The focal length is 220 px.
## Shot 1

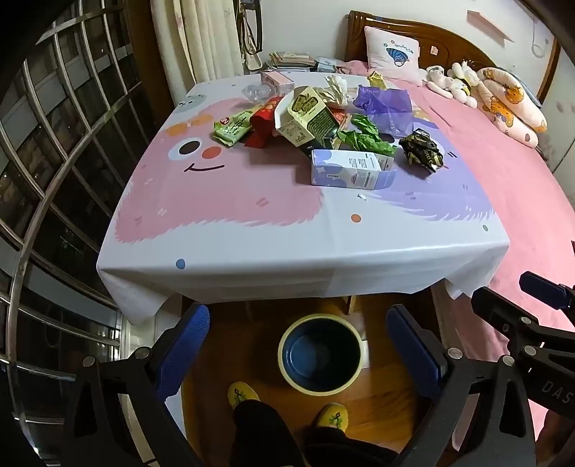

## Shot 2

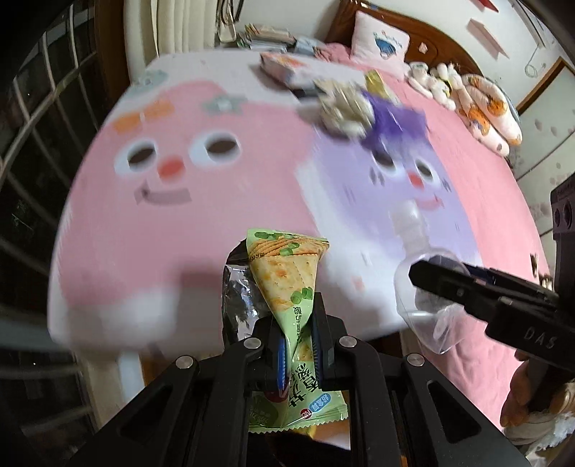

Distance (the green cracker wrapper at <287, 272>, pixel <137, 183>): 21.0 centimetres
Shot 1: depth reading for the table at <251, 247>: 23.9 centimetres
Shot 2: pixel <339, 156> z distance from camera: 27.9 centimetres
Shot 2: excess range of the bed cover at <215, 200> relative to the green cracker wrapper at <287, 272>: 10.4 centimetres
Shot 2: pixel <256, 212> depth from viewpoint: 21.4 centimetres
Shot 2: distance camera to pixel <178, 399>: 4.5 centimetres
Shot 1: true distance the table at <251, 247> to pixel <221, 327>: 69.7 centimetres
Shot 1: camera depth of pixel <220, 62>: 64.9 centimetres
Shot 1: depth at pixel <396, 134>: 34.8 centimetres
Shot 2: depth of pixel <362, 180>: 27.1 centimetres
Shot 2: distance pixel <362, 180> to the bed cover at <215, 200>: 18.2 centimetres
